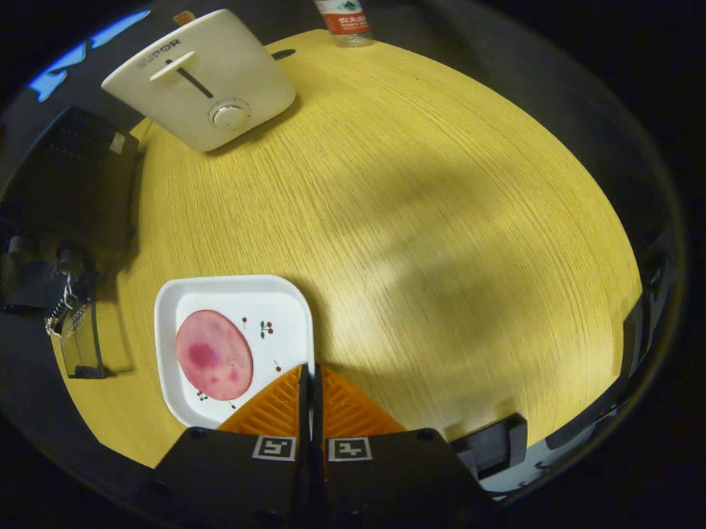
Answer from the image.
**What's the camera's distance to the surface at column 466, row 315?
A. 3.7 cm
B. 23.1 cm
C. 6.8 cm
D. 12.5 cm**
D

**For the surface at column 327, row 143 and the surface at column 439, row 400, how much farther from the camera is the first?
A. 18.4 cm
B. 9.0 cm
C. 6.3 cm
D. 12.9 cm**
C

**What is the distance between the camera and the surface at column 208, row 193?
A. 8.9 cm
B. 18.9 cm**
B

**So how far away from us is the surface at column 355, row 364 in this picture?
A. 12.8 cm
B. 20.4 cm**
A

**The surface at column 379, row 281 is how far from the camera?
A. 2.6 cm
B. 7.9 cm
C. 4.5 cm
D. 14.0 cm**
D

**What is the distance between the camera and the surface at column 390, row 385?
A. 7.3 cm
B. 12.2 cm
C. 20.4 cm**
B

